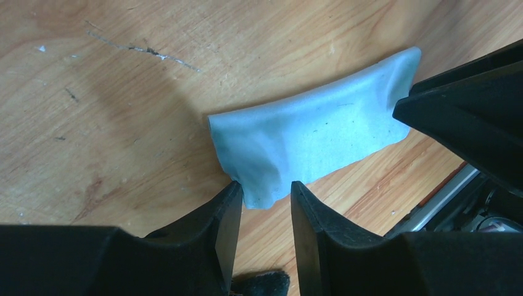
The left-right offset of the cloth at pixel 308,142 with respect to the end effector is 0.026 m to the right.
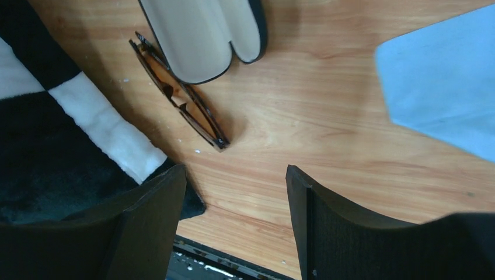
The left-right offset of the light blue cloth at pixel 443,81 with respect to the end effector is 0.150 m to the right.
